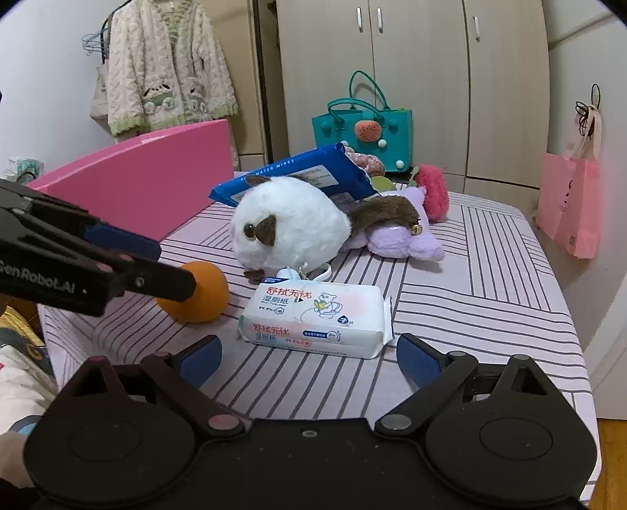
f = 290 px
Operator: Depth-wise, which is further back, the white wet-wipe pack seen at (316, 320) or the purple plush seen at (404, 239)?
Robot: the purple plush
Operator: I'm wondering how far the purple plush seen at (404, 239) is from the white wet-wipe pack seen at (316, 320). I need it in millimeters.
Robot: roughly 108 millimeters
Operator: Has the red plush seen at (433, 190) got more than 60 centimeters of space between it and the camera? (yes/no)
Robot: no
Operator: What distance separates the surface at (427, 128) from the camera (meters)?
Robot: roughly 0.910 meters
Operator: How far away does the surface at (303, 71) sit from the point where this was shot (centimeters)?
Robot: roughly 91.3 centimeters
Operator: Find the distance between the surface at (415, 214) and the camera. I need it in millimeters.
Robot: roughly 212 millimeters
